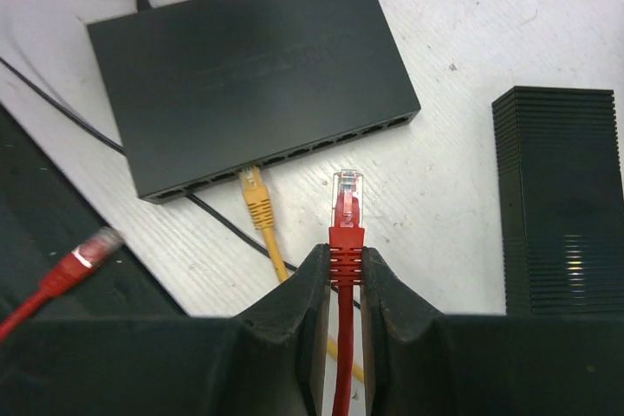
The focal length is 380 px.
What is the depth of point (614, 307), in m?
0.208
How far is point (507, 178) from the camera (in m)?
0.227
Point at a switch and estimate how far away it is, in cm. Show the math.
Position in the image: (248, 78)
Edge pixels: (114, 117), (390, 33)
Size in the image = sqrt((390 - 114)^2 + (117 - 33)^2) = 288 px
Real size ≈ 15.6 cm
Depth = focal length * real size / size in the image = 380 * 15.6 / 288 = 20.6 cm
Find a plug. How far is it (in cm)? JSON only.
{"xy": [347, 204], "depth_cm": 14.1}
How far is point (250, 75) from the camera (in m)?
0.203
